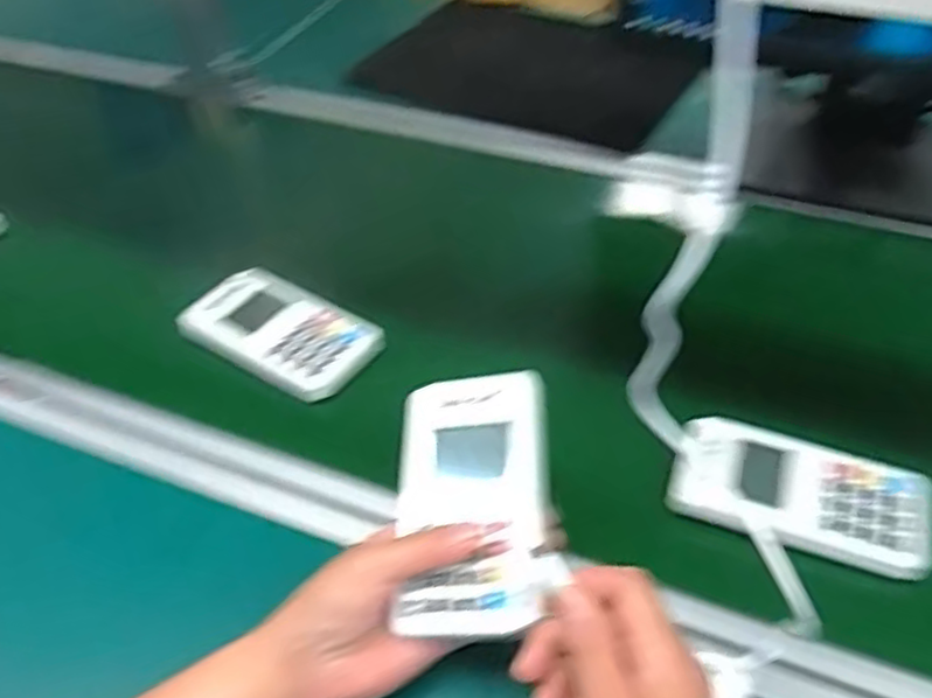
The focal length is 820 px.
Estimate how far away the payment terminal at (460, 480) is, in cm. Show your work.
Endpoints: (480, 377), (470, 641)
Actual size ≈ 14.1 cm
Apparent size = sqrt((480 - 470)^2 + (641 - 377)^2) = 264 px
Distance = focal length * actual size / apparent size = 820 * 14.1 / 264 = 43.8 cm
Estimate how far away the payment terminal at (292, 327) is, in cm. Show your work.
Endpoints: (207, 292), (359, 372)
Actual size ≈ 13.1 cm
Apparent size = sqrt((359 - 207)^2 + (372 - 292)^2) = 172 px
Distance = focal length * actual size / apparent size = 820 * 13.1 / 172 = 62.5 cm
